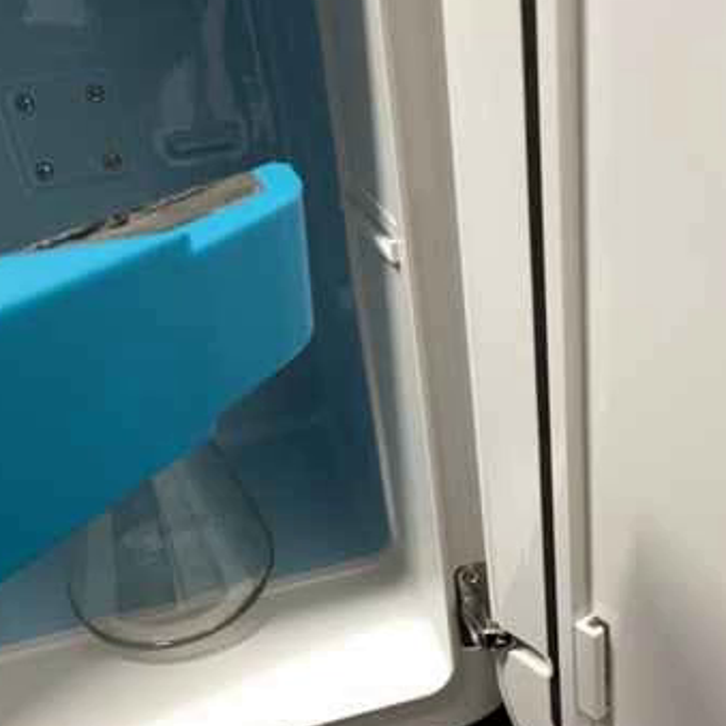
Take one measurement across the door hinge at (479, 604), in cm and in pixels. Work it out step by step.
True span ≈ 2.8 cm
Endpoints: (472, 563), (488, 647)
Apparent span = √((488 − 472)² + (647 − 563)²) = 86 px
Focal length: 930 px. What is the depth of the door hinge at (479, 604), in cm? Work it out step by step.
Distance from the camera = focal length × true span ÷ apparent span = 930 × 2.8 ÷ 86 = 30.3 cm
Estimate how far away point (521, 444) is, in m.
0.26
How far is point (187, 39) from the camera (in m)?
0.42
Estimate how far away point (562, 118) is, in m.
0.21
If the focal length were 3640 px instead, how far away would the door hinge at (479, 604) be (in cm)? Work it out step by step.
Distance from the camera = focal length × true span ÷ apparent span = 3640 × 2.8 ÷ 86 = 118.5 cm
